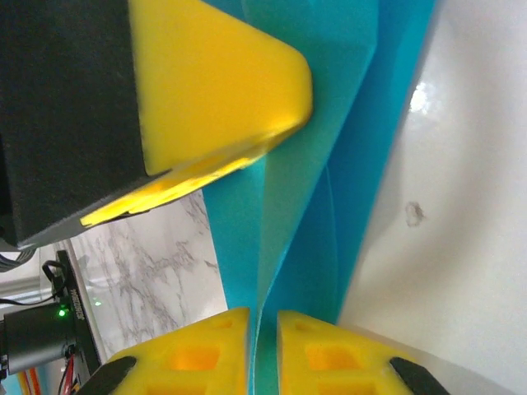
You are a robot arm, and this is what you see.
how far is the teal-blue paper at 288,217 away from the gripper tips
approx 1.3 inches
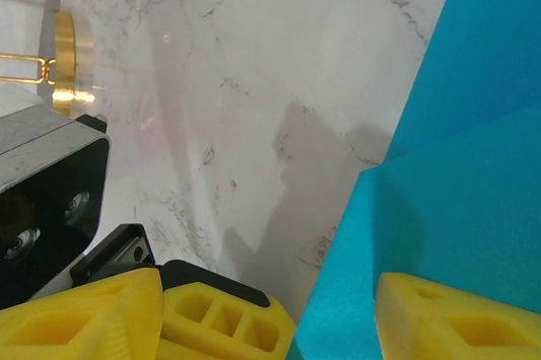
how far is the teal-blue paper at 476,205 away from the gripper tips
approx 1.9 inches
